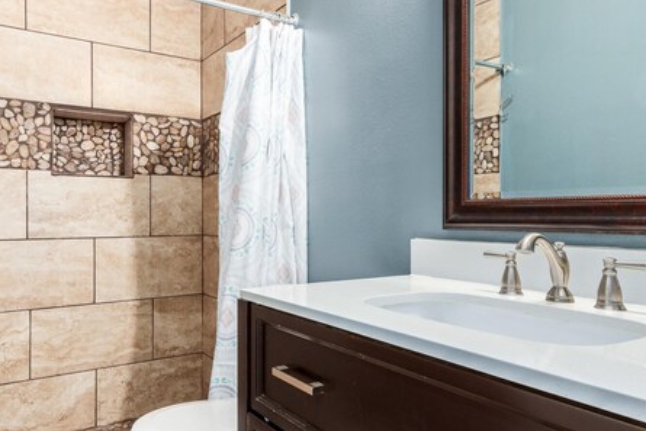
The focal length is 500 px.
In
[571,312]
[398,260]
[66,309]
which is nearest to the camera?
[571,312]

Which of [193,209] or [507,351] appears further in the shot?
[193,209]

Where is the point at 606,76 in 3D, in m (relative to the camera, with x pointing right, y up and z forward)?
(0.59, 0.30, 1.12)

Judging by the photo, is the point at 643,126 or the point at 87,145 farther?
the point at 87,145

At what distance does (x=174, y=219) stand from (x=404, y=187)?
152 centimetres

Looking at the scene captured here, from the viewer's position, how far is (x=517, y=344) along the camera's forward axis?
704 mm

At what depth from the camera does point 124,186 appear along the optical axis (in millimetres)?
2478

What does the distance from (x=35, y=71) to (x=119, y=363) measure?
1.47m

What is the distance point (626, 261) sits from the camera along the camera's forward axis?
3.35 feet

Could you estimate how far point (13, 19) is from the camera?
7.11 ft

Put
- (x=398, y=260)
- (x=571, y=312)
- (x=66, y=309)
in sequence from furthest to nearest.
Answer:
(x=66, y=309) > (x=398, y=260) > (x=571, y=312)

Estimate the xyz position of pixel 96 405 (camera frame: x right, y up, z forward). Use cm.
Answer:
(-111, -93, 240)

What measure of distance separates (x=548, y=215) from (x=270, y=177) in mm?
962

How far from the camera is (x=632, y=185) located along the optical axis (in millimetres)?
1061

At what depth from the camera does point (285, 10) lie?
2046 millimetres

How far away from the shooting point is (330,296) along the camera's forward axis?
43.0 inches

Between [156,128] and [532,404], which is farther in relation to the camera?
[156,128]

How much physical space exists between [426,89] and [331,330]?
832 mm

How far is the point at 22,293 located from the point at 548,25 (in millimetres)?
2291

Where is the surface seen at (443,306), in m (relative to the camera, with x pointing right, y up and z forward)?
(0.27, -0.21, 1.20)

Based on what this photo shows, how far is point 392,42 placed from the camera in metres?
1.57

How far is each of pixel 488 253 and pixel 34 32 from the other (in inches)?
87.1

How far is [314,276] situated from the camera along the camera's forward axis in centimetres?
191
